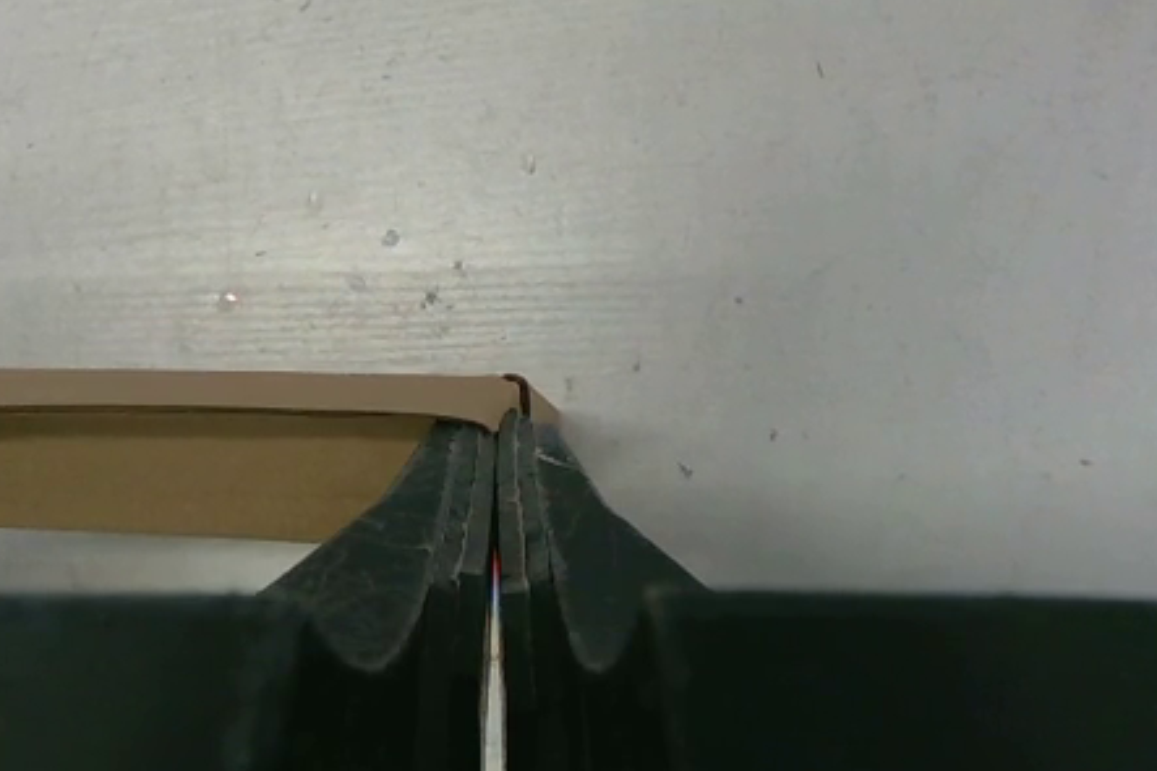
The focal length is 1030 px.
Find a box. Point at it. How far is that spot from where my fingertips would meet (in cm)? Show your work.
Where the fingertips would meet: at (481, 403), depth: about 14.9 cm
Box: at (16, 448), depth: about 16.3 cm
Forward = object depth - fingertip depth = 16.3 - 14.9 = 1.4 cm
Right of the fingertips: about -7.4 cm
Down from the fingertips: about 0.9 cm
Distance = sqrt(forward^2 + right^2 + down^2) = sqrt(1.4^2 + (-7.4)^2 + 0.9^2) = 7.6 cm
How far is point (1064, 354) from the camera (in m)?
0.227
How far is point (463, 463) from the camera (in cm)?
11.7
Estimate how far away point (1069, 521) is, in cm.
22.2
